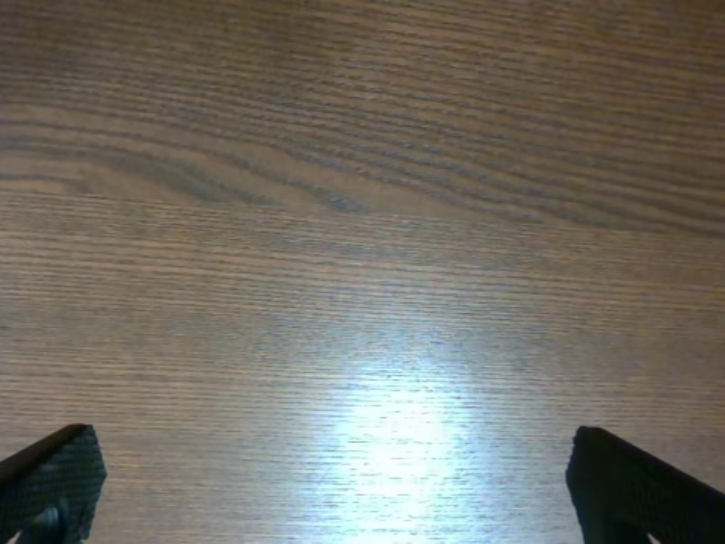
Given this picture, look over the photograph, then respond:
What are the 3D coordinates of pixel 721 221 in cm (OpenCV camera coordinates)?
(15.4, -2.2, 22.0)

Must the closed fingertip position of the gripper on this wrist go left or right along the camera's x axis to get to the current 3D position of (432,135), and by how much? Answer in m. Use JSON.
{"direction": "right", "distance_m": 0.033}

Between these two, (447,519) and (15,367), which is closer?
(15,367)

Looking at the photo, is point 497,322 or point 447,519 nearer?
point 497,322

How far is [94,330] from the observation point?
18.2 centimetres

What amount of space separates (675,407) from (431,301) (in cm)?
13.8

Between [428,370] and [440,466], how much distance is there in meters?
0.049

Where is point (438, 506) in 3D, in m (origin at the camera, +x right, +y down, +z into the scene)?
(0.036, 0.111, 0.233)

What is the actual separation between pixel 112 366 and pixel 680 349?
0.250 meters

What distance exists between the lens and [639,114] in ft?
0.656

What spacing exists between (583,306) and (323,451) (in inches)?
5.11

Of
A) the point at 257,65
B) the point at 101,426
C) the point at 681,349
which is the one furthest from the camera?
the point at 681,349

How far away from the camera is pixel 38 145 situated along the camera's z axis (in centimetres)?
16.1

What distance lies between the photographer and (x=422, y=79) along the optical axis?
0.180m

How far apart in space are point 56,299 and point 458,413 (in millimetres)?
172

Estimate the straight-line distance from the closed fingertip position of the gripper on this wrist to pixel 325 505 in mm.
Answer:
146

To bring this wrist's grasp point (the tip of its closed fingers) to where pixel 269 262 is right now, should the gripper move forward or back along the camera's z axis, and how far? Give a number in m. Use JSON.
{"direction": "forward", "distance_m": 0.093}

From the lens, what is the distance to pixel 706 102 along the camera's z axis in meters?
0.204

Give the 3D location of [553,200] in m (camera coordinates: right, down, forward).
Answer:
(0.077, -0.029, 0.203)

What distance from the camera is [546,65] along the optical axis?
0.188 m

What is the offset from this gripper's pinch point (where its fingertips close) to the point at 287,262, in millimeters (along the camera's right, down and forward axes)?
(-23, -38, 94)

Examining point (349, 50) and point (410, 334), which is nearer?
point (349, 50)

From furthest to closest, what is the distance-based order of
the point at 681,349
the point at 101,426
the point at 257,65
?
the point at 681,349
the point at 101,426
the point at 257,65

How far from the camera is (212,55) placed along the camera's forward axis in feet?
0.538

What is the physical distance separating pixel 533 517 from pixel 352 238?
169 millimetres

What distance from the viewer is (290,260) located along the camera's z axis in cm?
18.9

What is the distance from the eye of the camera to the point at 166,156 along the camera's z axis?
0.170 meters
